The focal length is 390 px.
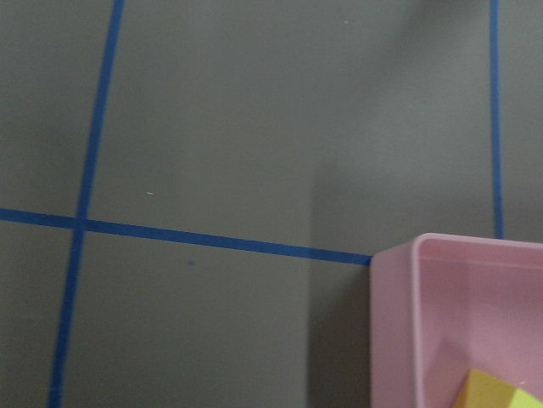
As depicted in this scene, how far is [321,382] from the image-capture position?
35.3 cm

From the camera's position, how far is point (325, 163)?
0.39 meters

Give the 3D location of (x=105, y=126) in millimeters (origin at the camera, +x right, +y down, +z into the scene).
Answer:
(-152, -73, 361)

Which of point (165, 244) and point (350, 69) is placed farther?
point (350, 69)

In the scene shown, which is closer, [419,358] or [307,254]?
[419,358]

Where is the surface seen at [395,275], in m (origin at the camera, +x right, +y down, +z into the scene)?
(0.101, 0.057, 0.321)

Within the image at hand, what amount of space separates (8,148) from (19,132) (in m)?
0.02

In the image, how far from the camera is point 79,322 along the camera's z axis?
33.5cm

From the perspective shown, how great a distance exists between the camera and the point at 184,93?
37.5cm

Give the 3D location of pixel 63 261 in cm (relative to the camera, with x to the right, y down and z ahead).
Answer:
(-18.0, 4.8, 34.0)

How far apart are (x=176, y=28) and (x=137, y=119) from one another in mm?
99

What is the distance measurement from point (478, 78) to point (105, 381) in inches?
18.43

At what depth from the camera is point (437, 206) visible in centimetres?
39.3

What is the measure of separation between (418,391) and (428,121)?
259 millimetres

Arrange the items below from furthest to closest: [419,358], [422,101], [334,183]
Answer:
[422,101] > [334,183] > [419,358]

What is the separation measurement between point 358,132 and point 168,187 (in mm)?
193

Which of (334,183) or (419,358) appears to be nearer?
(419,358)

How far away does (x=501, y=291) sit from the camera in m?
0.39

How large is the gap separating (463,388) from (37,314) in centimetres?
38.5

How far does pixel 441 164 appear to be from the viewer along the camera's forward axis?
15.78 inches

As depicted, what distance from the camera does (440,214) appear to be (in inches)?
15.47

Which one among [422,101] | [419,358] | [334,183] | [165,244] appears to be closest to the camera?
[419,358]

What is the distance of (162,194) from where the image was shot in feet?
1.18
